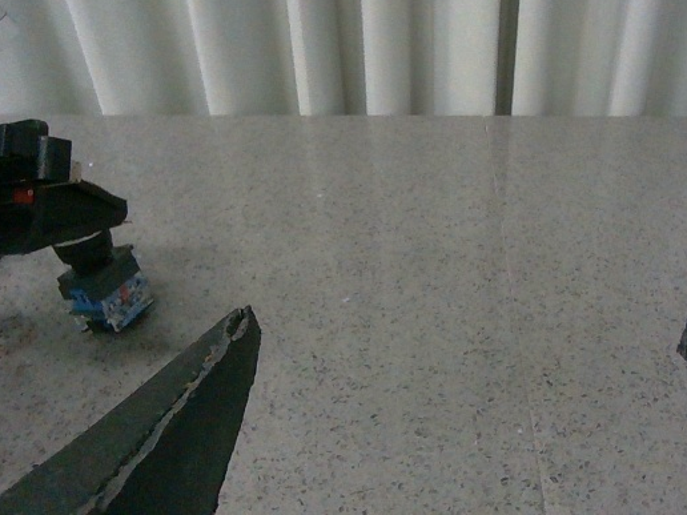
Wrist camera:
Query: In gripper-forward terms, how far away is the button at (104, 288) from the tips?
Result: 5.9 in
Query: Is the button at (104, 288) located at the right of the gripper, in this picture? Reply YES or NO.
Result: NO
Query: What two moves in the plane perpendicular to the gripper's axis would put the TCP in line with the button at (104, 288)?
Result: left: 7.0 in, down: 4.6 in
